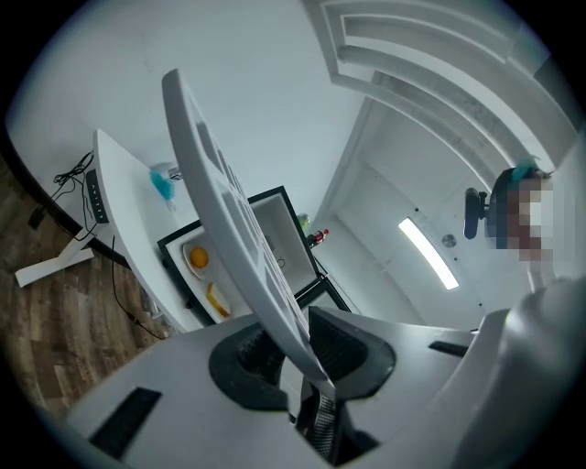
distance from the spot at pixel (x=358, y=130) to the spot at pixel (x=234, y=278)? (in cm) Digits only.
210.7
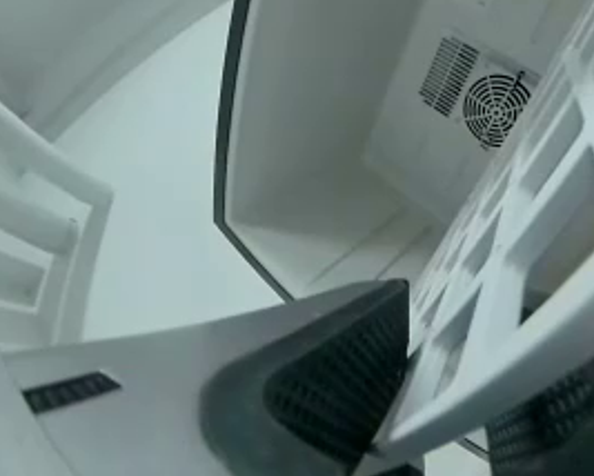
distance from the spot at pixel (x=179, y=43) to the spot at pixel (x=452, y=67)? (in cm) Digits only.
148.4
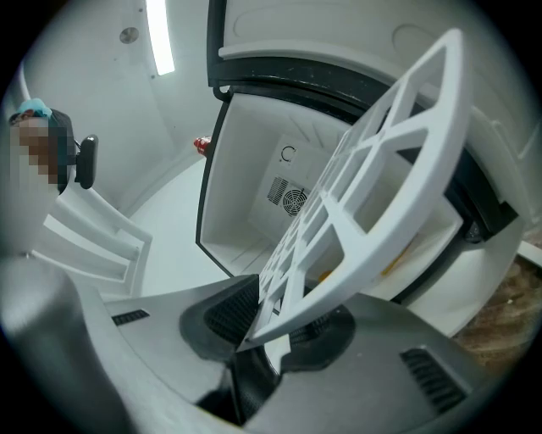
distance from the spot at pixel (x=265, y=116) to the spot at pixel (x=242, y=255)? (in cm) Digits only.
35.8
